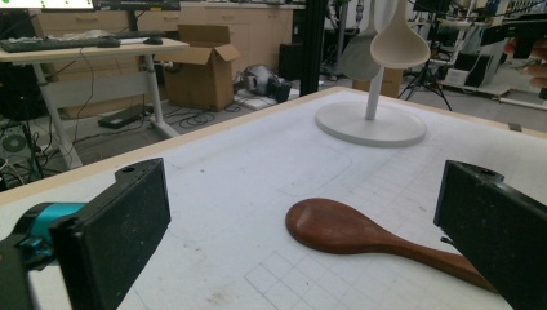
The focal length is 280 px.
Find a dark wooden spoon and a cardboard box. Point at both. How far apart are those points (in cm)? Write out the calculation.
Dark wooden spoon: at (327, 225), depth ≈ 27.8 cm
Cardboard box: at (198, 78), depth ≈ 228.6 cm
Difference in the image plane ≈ 96.8 cm
Depth difference = 228.6 − 27.8 = 200.8 cm
Distance = √(difference in the image plane² + depth difference²) = √(96.8² + 200.8²) = 222.9 cm
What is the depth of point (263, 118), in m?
0.57
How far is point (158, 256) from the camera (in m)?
0.26
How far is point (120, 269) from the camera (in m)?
0.06
